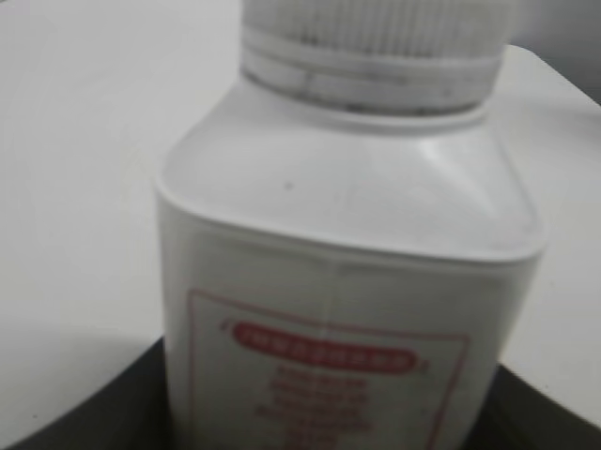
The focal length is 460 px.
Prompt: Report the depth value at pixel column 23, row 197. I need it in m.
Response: Maybe 0.213m.

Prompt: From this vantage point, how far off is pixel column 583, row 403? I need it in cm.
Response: Its depth is about 16.5cm.

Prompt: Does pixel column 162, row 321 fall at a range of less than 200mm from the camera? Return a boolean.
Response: true

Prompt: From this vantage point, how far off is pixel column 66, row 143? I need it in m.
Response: It's about 0.256m away.

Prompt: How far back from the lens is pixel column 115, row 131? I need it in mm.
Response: The camera is 275mm from pixel column 115, row 131.

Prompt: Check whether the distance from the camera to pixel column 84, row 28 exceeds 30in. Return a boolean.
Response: false

